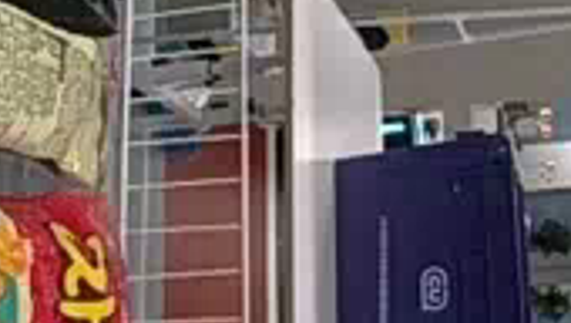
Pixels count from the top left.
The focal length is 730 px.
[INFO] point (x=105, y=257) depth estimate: 38 cm
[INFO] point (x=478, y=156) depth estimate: 123 cm
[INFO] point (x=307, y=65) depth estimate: 128 cm
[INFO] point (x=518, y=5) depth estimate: 213 cm
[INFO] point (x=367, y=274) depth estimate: 127 cm
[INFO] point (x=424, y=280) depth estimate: 122 cm
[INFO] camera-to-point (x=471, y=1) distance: 219 cm
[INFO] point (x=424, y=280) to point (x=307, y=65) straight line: 42 cm
